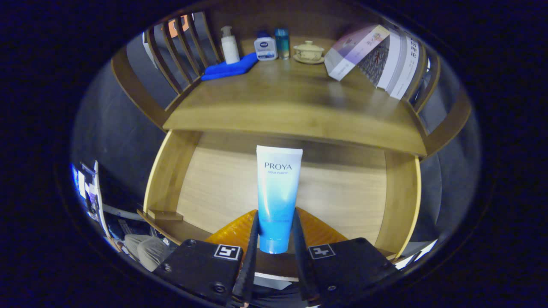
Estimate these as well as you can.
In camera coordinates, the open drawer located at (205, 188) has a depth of 26.7 cm.
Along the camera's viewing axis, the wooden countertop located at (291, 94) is 22.0 cm out.
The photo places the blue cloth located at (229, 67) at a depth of 27.5 cm.
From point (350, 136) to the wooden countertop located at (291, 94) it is 13.2 cm.
